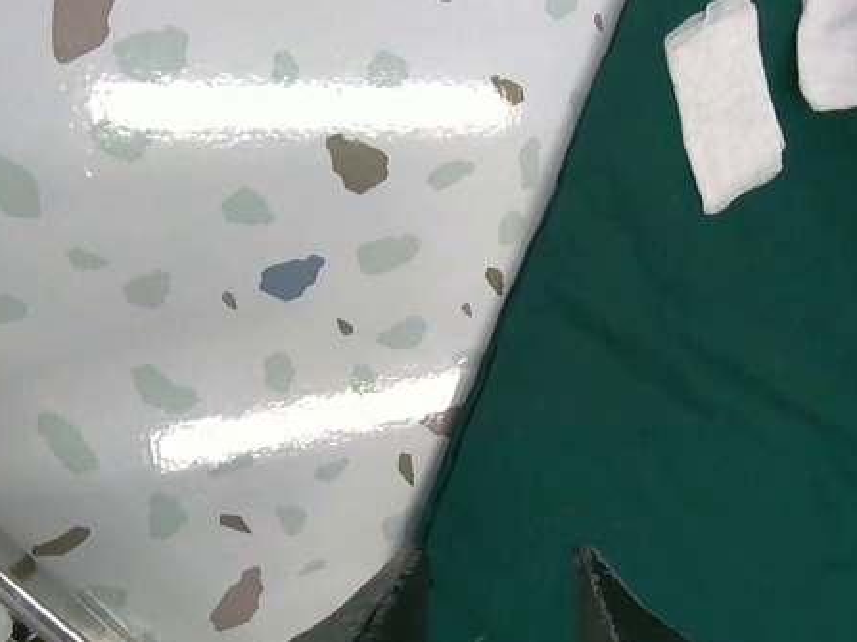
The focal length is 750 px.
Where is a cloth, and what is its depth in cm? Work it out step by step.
Position in the image: (727, 117)
Edges: (705, 8), (744, 190)
Span in the image = √((744 - 705)² + (190 - 8)²) = 186 px
Real span ≈ 6.8 cm
Distance from the camera = focal length × real span / span in the image = 750 × 6.8 / 186 = 27.4 cm
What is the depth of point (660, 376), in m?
0.302
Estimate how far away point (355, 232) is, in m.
0.222
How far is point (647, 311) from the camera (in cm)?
28.8
